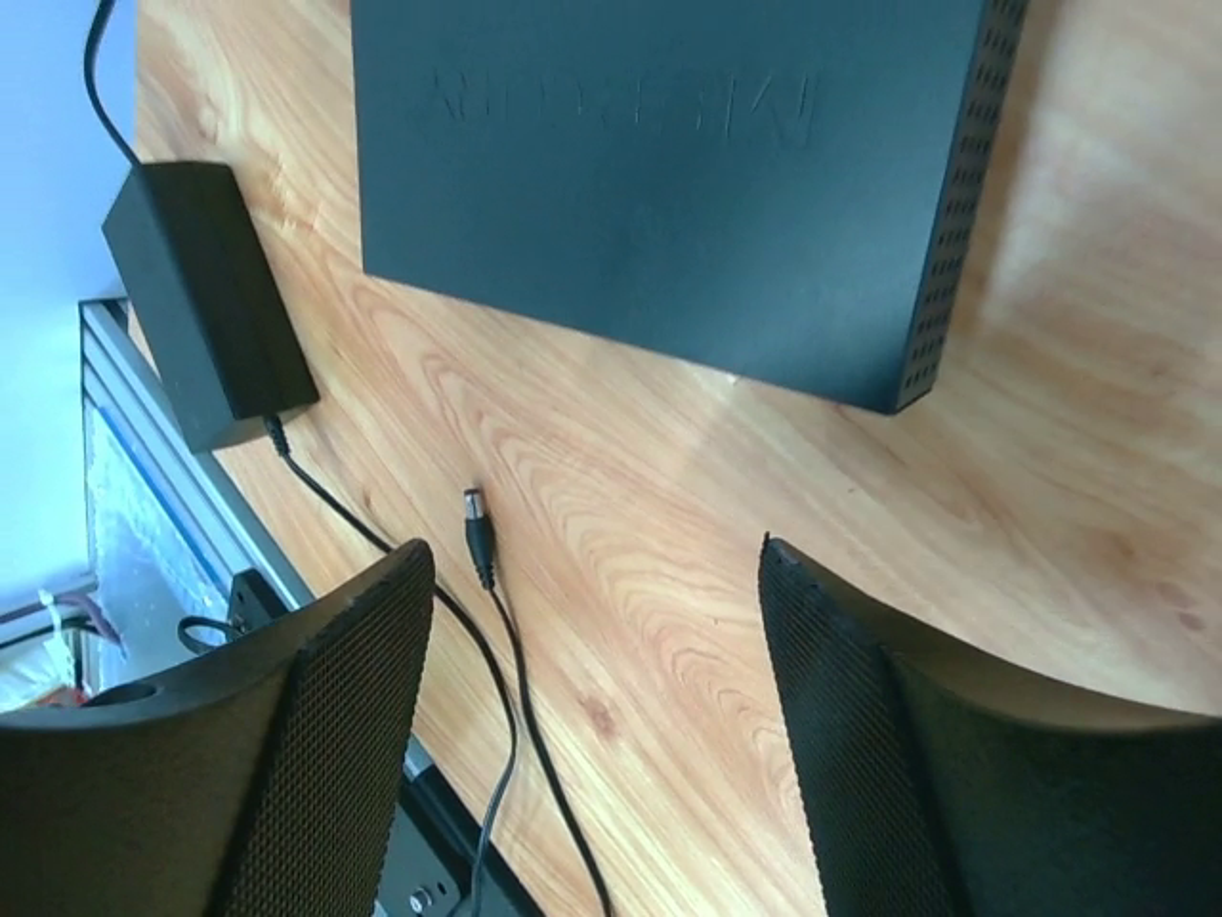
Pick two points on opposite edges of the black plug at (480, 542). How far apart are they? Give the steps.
Physical size ≈ 3.3 cm
Opposite edges: (478, 489), (482, 585)
Size in pixels = √((482 − 478)² + (585 − 489)²) = 96 px
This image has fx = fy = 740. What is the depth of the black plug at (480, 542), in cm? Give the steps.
Depth = focal length × physical size ÷ size in pixels = 740 × 3.3 ÷ 96 = 25.4 cm
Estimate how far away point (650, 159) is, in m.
0.146
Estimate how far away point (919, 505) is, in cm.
15.7
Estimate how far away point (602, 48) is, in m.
0.147
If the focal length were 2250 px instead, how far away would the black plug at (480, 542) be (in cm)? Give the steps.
Depth = focal length × physical size ÷ size in pixels = 2250 × 3.3 ÷ 96 = 77.3 cm
